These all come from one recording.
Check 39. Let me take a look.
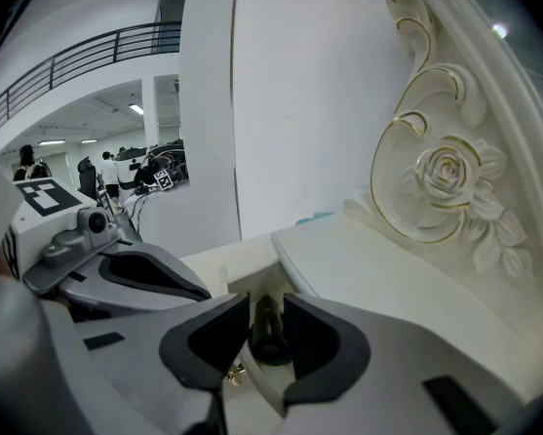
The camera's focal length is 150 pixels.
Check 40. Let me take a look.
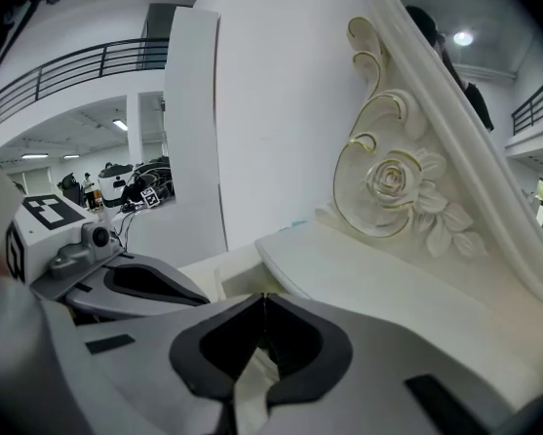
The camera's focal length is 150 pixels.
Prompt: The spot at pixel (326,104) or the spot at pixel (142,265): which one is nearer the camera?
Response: The spot at pixel (142,265).

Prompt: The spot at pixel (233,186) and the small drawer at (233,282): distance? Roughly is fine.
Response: 0.54 meters.

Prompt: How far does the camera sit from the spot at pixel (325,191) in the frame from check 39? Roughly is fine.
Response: 0.28 meters.

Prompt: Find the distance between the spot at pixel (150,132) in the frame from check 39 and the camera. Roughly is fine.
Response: 1.83 meters.

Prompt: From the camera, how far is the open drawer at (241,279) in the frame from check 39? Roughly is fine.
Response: 0.14 meters.

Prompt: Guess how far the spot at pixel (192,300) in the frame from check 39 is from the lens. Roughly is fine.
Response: 0.08 meters.

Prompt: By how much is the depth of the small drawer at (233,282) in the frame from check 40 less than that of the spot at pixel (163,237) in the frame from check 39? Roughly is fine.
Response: 0.55 meters.

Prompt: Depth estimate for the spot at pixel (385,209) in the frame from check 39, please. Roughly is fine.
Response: 0.15 meters.

